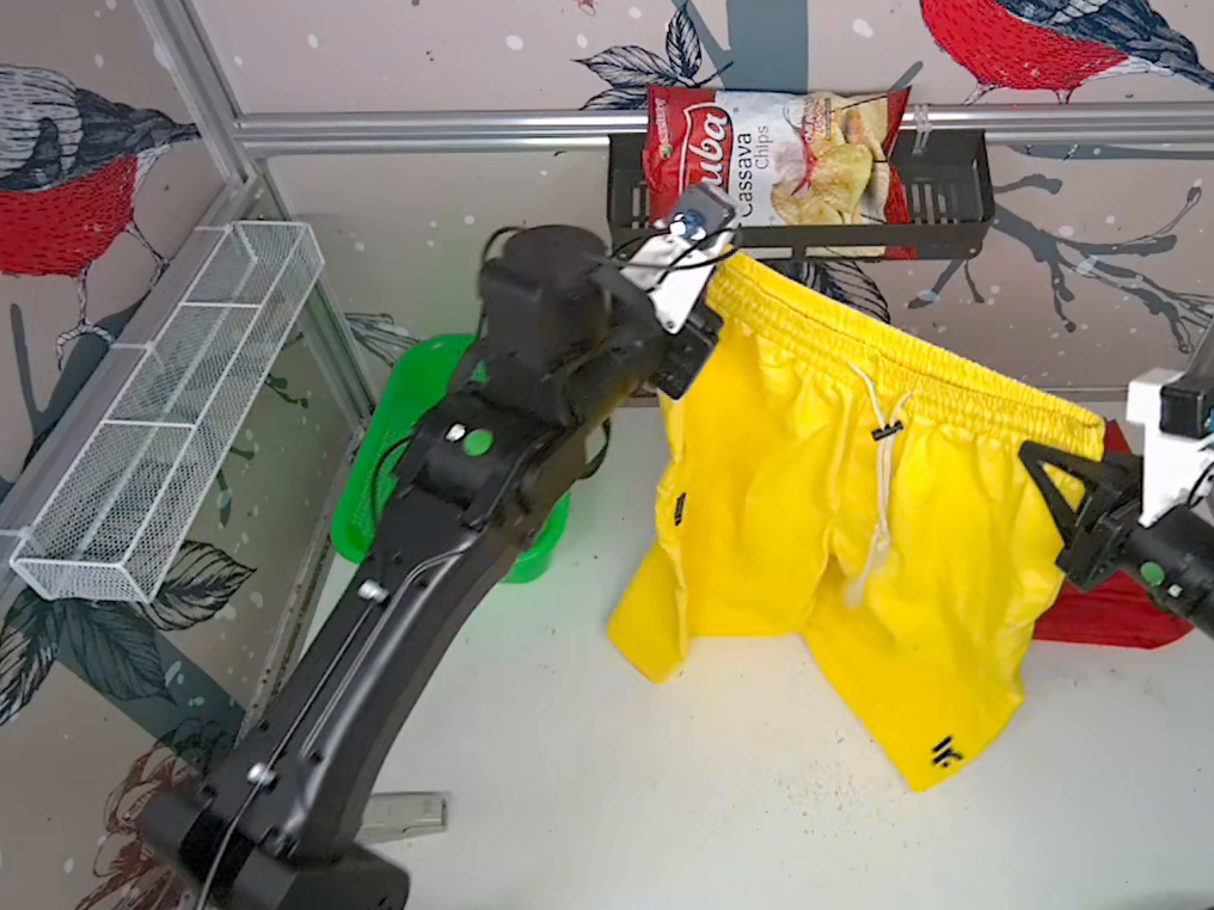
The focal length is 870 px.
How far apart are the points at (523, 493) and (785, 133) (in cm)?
56.0
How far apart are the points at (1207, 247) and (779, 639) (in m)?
0.725
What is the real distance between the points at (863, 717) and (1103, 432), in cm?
46.3
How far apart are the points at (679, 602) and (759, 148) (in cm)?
46.8
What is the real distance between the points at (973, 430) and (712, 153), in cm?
43.1
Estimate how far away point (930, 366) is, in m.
0.623
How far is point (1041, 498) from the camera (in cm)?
61.9
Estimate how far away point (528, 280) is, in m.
0.451
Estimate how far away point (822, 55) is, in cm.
92.8
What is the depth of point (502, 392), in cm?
50.5
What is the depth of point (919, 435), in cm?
68.1
